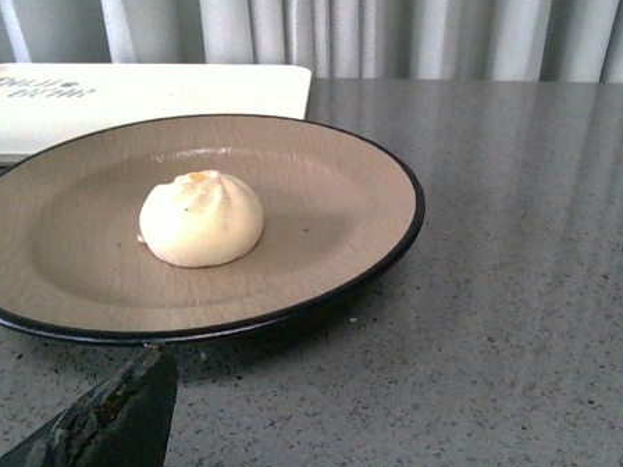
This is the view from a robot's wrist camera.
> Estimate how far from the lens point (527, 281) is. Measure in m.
About 0.296m from the camera.
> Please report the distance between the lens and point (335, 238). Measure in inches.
Around 11.0in.
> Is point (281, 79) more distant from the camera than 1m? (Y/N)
N
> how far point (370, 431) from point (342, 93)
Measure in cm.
~46.0cm
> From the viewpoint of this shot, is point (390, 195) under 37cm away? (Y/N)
Y
